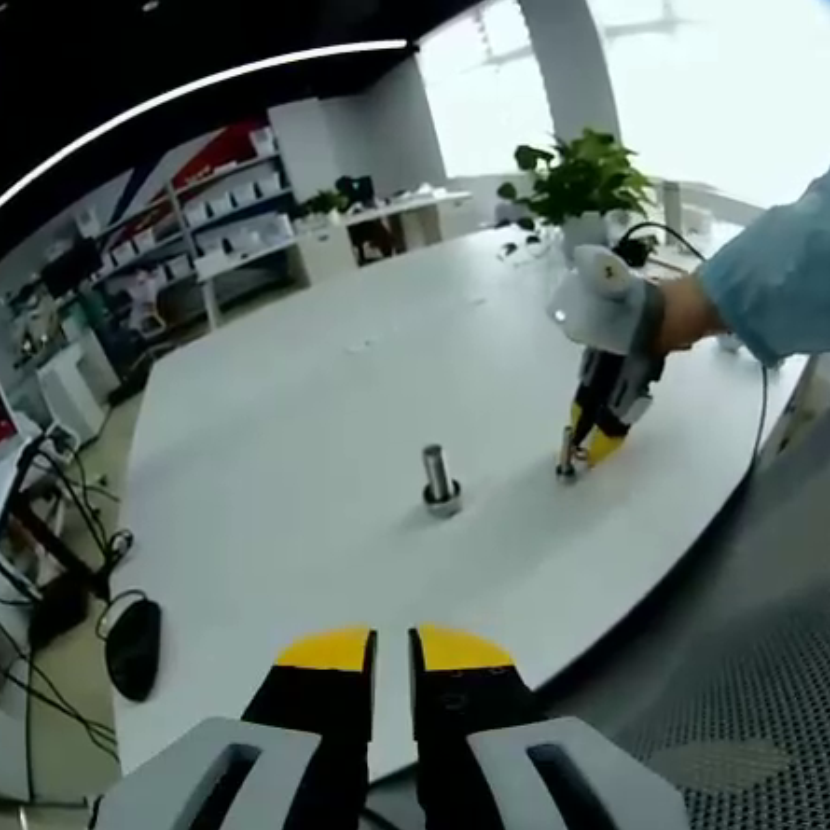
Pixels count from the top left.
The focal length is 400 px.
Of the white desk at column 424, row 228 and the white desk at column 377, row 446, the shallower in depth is the white desk at column 377, row 446.
